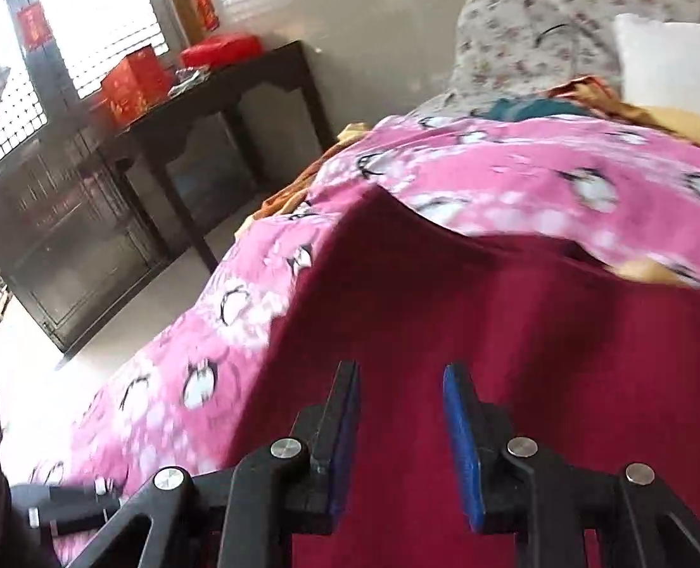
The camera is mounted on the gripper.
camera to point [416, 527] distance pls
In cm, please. Approximately 15 cm.
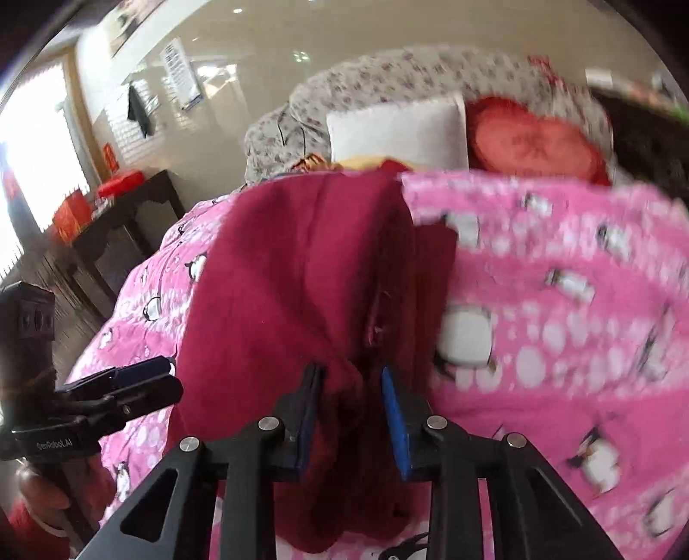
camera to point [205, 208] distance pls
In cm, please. Approximately 58 cm.
